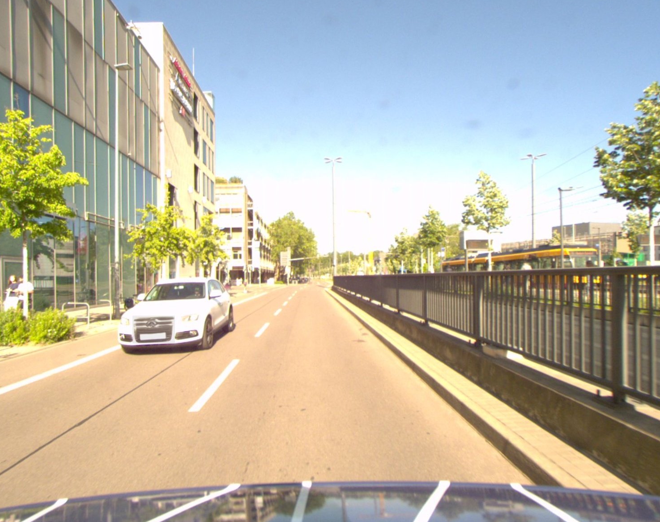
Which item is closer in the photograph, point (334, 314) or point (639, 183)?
point (639, 183)

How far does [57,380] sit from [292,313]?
37.3 ft

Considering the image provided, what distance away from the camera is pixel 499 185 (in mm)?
21290

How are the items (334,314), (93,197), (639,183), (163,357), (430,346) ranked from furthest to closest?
(93,197)
(334,314)
(639,183)
(163,357)
(430,346)

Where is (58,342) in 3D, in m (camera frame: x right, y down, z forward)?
(-7.31, 2.19, 10.45)

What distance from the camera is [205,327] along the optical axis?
8.66 meters

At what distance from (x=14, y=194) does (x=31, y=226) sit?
0.90m

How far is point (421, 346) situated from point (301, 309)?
13.0 meters

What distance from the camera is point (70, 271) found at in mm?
18372

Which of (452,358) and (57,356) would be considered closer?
(452,358)

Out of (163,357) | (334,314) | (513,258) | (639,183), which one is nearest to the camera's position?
(163,357)

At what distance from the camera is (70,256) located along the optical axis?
18.4 m

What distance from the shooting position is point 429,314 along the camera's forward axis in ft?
24.9

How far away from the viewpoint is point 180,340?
8.10 meters

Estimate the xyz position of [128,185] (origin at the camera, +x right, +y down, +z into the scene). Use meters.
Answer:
(-12.64, -4.66, 24.90)

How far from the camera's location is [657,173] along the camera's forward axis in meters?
11.1

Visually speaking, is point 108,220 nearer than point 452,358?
No

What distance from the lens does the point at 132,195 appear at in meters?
25.4

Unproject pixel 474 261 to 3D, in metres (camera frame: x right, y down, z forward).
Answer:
(15.11, 0.13, 44.17)

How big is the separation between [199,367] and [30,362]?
4.22 m

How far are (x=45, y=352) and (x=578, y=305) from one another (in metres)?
11.1

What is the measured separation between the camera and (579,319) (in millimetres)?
3371

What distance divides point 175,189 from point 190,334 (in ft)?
91.3
